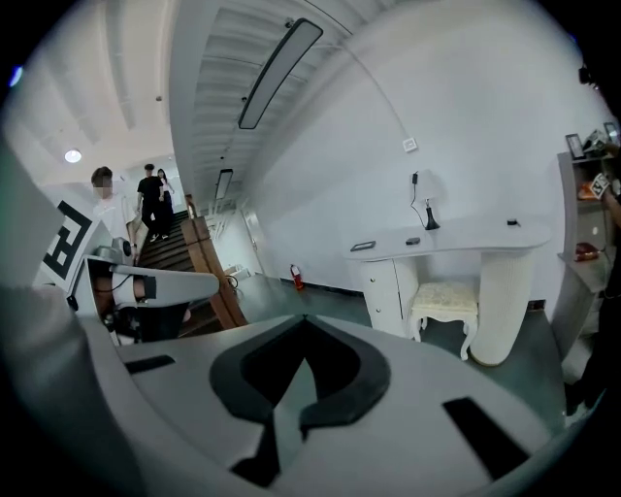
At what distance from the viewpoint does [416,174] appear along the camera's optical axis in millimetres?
693

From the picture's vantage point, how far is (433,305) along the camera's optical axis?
61.9cm

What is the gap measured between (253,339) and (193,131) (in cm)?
234.5

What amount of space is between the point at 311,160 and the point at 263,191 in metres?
1.40

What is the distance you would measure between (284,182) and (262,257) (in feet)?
7.63

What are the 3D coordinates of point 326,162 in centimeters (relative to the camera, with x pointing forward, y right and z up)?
(140.3, 17.9, 86.5)

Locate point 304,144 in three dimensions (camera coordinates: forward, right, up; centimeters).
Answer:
(151.8, -6.0, 118.9)

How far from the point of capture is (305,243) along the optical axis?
2.15 meters

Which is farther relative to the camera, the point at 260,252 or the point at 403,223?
the point at 260,252

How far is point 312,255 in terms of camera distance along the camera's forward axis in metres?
2.12

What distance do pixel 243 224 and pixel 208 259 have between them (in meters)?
3.65

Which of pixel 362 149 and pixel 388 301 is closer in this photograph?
pixel 388 301

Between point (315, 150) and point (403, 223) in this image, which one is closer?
point (403, 223)

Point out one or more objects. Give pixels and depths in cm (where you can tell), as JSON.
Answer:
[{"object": "drawer", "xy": [385, 283], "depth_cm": 79.4}, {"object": "white desk", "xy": [457, 236]}]

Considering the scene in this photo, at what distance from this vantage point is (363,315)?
1346 millimetres

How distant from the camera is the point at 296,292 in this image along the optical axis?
8.013ft

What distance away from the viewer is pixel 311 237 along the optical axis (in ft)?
6.52

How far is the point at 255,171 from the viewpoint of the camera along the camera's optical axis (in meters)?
2.59
